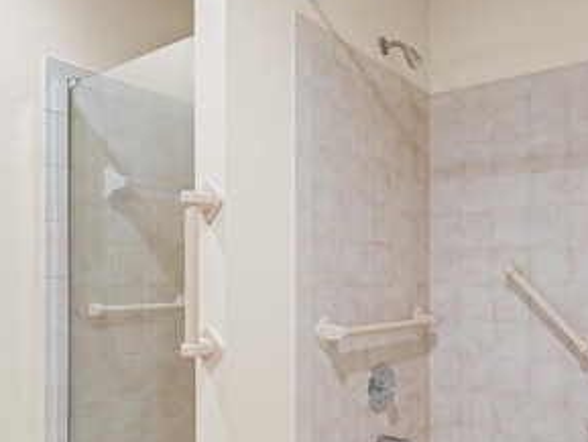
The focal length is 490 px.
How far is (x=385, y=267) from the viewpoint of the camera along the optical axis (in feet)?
6.03

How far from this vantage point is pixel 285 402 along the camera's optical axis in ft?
4.78

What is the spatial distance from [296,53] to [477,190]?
0.89 metres

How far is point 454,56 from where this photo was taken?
6.88 ft

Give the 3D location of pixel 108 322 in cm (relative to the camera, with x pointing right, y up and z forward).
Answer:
(-67, -41, 210)

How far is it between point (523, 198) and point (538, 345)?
0.58 meters

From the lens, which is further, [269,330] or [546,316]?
[546,316]

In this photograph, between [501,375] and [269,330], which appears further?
[501,375]

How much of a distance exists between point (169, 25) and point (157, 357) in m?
1.51

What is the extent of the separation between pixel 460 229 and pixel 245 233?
1003mm

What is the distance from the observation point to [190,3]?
270 cm

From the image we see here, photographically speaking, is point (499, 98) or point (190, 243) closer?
point (190, 243)

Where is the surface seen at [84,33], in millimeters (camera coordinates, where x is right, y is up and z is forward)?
(-762, 707, 2314)

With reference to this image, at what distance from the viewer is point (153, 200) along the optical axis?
81.6 inches

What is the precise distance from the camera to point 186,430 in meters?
1.76

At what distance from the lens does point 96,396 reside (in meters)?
2.07

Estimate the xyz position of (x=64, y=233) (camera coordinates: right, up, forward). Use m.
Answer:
(-0.81, -0.07, 2.14)

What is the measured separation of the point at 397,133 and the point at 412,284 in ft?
1.99

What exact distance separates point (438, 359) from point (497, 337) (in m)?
0.29

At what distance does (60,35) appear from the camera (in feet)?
7.38

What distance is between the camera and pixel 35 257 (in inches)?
82.4
